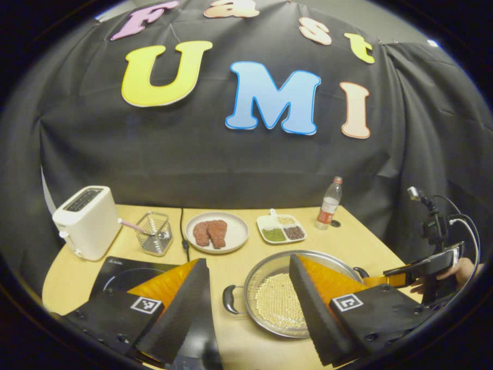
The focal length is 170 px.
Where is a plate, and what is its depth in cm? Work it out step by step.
Position in the image: (237, 228)
Edge pixels: (184, 232), (248, 232)
Apparent span = 248 - 184 = 64 px
Actual span ≈ 21.4 cm
Depth = focal length × actual span / apparent span = 170 × 21.4 / 64 = 56.8 cm
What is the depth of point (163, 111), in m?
0.514
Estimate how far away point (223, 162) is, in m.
0.631
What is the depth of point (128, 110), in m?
0.481
